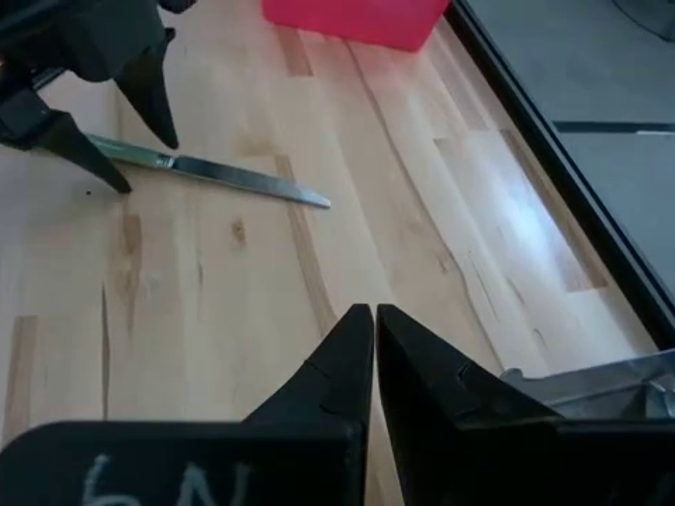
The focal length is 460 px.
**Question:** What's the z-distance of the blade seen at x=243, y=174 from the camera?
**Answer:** I'd say 33.2 cm.

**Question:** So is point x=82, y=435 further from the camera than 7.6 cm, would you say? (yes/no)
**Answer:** no

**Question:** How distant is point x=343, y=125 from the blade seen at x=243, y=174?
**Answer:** Straight line: 10.4 cm.

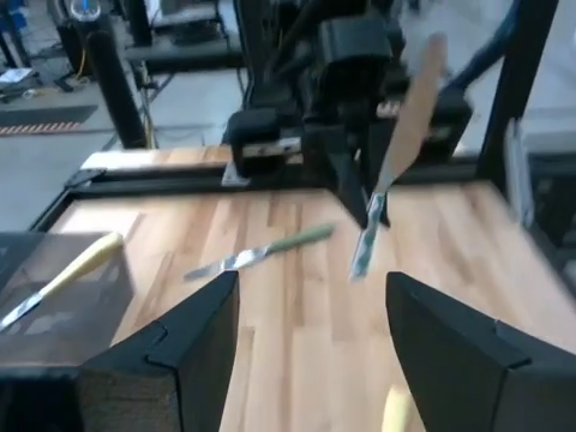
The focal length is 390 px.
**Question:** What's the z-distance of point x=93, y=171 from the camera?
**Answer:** I'd say 72.6 cm.

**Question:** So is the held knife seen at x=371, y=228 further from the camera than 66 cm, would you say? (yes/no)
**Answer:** no

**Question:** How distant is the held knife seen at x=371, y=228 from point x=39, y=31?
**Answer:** Straight line: 534.0 cm.

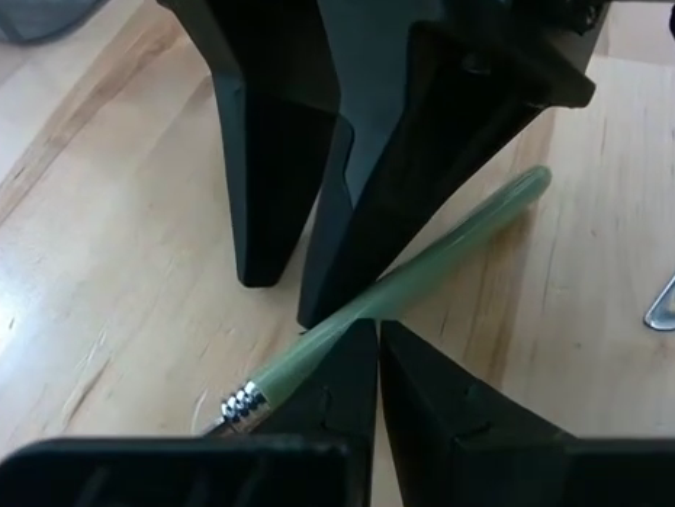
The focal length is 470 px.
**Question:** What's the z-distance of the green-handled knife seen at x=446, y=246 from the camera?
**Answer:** I'd say 11.7 cm.

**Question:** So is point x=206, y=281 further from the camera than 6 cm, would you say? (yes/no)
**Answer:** yes

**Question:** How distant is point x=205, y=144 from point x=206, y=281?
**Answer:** Straight line: 5.4 cm.

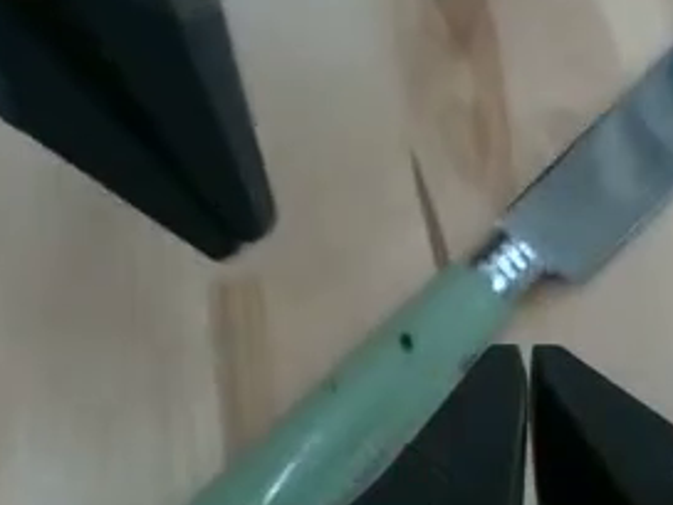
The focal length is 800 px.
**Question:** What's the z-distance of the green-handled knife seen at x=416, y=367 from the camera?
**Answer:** I'd say 13.4 cm.

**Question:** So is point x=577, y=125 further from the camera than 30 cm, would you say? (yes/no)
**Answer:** no

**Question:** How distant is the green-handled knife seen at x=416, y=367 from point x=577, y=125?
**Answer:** Straight line: 5.5 cm.

